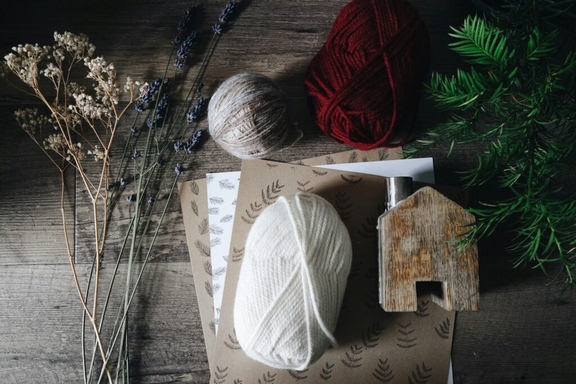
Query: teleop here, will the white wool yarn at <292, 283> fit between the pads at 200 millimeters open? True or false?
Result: true
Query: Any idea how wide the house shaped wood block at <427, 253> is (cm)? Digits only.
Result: 8.4
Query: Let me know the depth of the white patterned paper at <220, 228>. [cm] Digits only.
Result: 49.9
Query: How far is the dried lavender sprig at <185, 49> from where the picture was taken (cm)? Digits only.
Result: 49.4
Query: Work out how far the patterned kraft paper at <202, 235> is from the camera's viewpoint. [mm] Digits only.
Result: 499
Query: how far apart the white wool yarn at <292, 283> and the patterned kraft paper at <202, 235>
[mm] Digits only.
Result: 113
